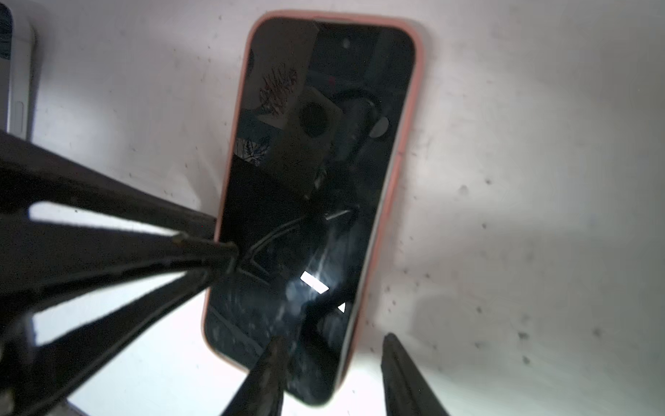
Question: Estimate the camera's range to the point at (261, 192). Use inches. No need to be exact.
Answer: The camera is 4 in from the point at (261, 192).

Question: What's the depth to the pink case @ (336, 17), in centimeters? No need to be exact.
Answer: 10 cm or so.

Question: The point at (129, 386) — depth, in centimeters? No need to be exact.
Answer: It's about 15 cm away.

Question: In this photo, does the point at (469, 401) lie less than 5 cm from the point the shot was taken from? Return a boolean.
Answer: False

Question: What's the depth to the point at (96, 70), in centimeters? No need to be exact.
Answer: 13 cm.

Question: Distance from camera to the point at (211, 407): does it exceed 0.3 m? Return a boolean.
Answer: False

